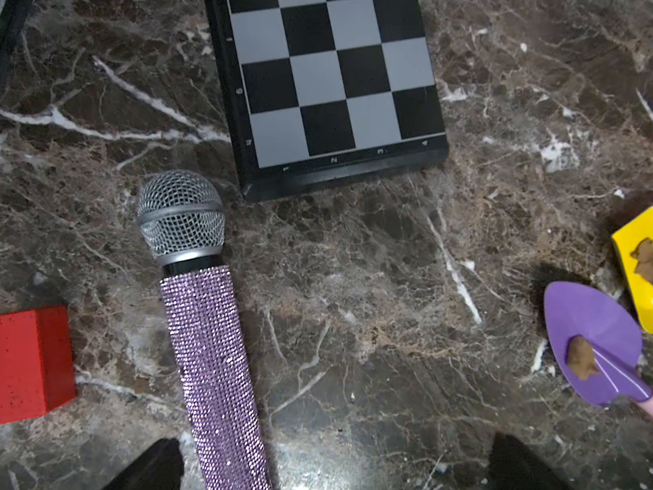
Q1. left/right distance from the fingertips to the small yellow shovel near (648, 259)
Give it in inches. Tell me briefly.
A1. 9.6 inches right or so.

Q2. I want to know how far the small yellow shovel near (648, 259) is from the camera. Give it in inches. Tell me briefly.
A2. It's 10.1 inches away.

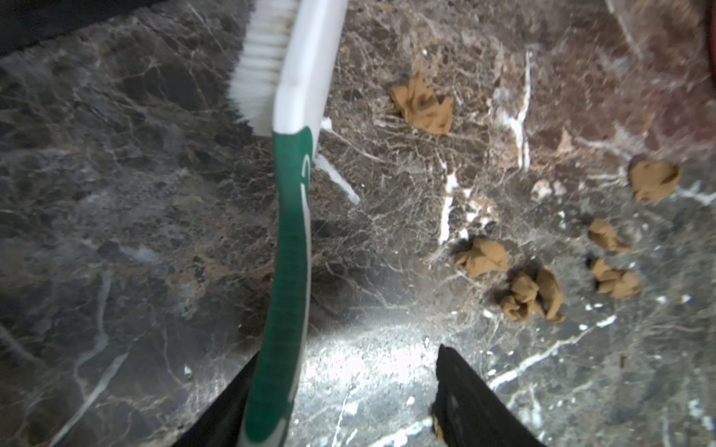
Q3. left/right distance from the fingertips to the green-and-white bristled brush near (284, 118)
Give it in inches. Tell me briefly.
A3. 1.0 inches left or so.

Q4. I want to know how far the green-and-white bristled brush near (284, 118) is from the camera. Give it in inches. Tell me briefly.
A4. It's 3.6 inches away.

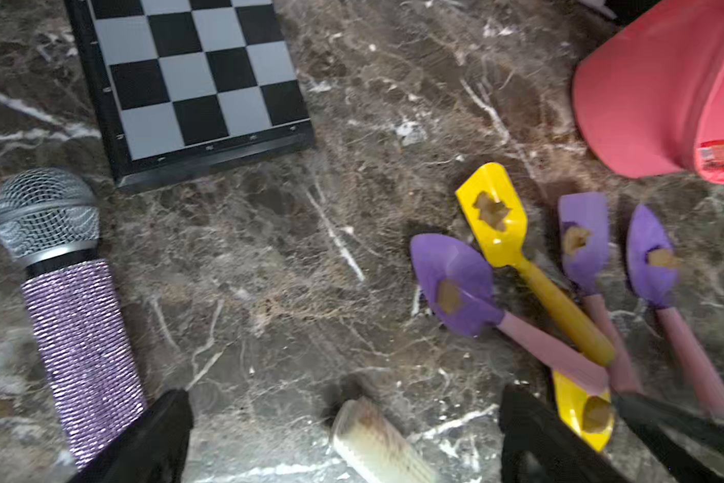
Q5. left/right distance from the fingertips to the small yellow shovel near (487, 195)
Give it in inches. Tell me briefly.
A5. 5.6 inches right or so.

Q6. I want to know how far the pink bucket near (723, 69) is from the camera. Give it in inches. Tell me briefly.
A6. It's 10.6 inches away.

